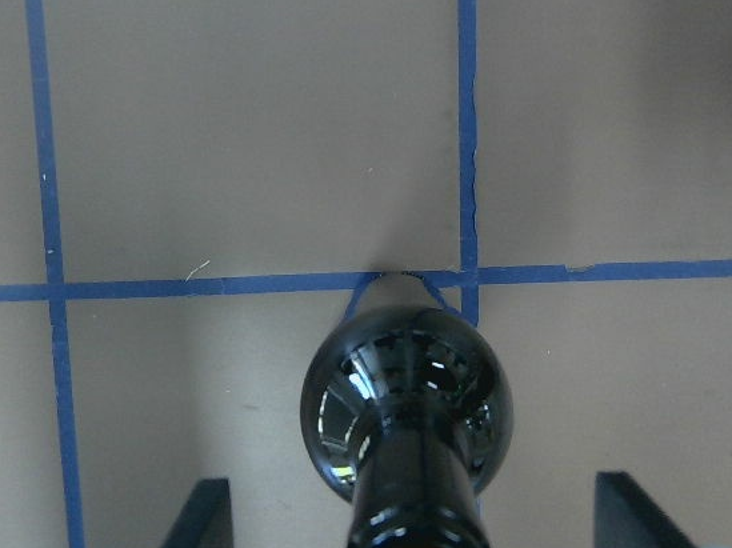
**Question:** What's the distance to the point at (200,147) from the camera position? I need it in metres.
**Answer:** Roughly 0.35 metres.

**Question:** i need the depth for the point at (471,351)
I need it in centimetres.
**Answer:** That's 21 centimetres.

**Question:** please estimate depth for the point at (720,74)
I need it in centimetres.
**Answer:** Depth: 34 centimetres.

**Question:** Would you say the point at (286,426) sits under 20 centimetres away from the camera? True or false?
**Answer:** false

